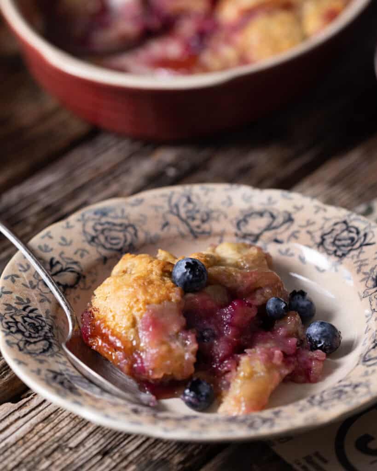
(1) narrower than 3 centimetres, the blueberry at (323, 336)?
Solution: yes
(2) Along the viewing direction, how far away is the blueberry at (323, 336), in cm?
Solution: It's 42.8 centimetres away.
